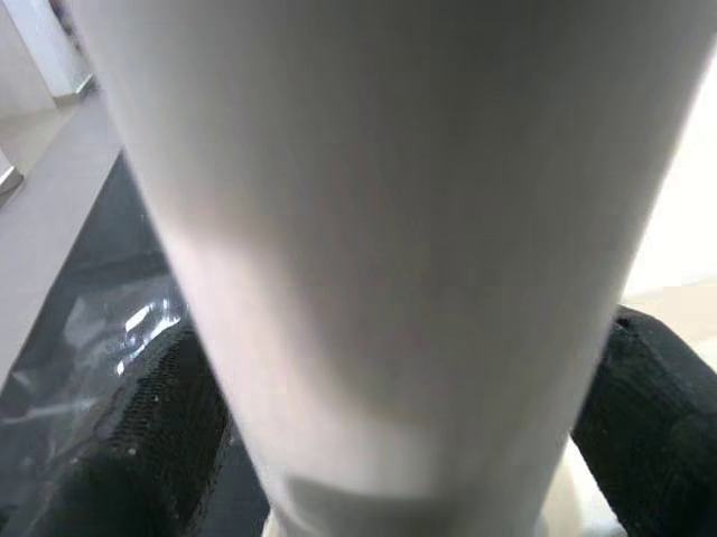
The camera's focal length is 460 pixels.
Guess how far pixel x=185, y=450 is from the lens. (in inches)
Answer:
Around 2.7 inches
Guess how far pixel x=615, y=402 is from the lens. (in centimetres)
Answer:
Around 7.0 centimetres
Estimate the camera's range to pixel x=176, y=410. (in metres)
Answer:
Around 0.067 metres
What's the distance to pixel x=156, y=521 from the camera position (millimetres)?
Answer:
Around 62 millimetres
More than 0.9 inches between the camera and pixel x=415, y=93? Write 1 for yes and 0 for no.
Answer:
1
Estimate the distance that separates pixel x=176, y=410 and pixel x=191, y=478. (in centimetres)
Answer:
Around 1.2 centimetres
